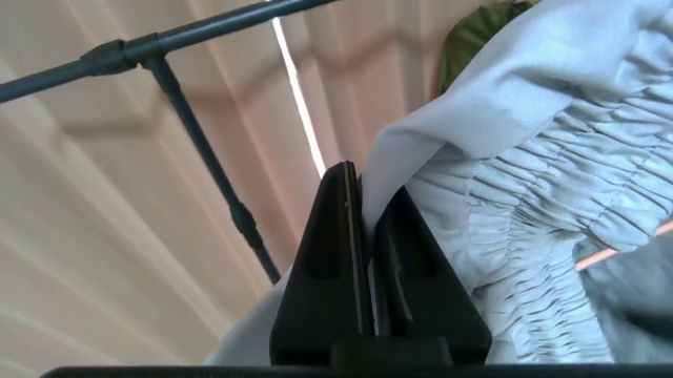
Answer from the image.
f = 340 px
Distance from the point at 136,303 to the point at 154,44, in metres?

Estimated: 0.787 m.

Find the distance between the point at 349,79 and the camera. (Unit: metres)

Maybe 0.679 m.

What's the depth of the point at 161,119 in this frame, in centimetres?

64.1 cm.

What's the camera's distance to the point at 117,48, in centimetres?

The point at 117,48 sits about 36.9 cm away.

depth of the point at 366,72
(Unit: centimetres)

Its depth is about 65.4 cm.

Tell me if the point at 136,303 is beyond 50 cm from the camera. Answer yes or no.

Yes.

